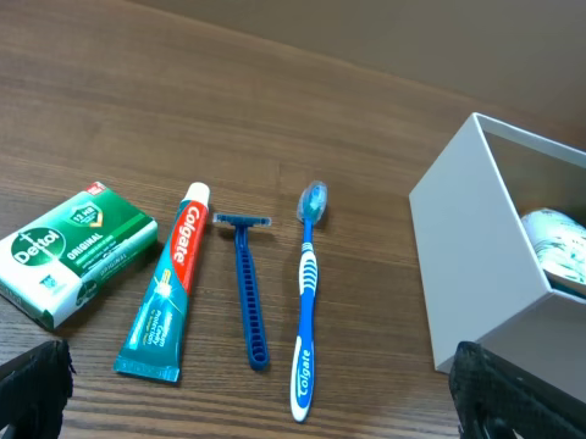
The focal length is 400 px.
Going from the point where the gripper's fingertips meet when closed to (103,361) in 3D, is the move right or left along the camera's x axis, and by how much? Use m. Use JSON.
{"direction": "left", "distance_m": 0.096}

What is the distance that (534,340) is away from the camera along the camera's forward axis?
0.747ft

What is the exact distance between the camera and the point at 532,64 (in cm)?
63.7

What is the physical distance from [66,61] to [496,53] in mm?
594

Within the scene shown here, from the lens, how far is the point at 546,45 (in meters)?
0.617

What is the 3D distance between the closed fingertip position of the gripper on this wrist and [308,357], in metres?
0.153

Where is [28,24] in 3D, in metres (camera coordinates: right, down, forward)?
(-0.285, -0.210, 0.403)

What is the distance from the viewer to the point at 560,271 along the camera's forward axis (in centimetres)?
24.3

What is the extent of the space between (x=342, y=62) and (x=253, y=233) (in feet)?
1.292

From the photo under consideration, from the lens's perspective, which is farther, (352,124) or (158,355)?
(352,124)

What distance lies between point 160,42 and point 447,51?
16.55 inches

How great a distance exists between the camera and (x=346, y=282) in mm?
307

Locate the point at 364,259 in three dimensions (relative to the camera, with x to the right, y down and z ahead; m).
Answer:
(0.058, 0.033, 0.331)

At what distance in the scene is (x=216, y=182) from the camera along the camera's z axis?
13.18 inches

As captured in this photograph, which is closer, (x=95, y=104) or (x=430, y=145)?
(x=95, y=104)

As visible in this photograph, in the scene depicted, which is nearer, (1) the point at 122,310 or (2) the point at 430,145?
(1) the point at 122,310

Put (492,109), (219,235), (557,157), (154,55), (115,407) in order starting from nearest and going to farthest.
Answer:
1. (115,407)
2. (219,235)
3. (557,157)
4. (154,55)
5. (492,109)

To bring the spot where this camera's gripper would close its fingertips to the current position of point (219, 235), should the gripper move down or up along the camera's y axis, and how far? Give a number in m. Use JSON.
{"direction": "up", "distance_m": 0.022}

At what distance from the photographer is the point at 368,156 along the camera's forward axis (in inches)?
17.37

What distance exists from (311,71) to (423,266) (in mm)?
327

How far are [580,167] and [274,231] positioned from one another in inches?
10.02

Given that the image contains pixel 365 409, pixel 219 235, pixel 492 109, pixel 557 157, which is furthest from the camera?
pixel 492 109

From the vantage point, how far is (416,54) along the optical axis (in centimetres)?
61.3

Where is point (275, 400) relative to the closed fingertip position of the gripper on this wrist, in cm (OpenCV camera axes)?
(-0.2, 7.1, 13.3)

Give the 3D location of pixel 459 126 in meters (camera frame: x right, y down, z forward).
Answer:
(0.234, -0.132, 0.576)

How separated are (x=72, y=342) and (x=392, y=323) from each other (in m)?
0.212

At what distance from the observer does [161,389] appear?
0.209 m
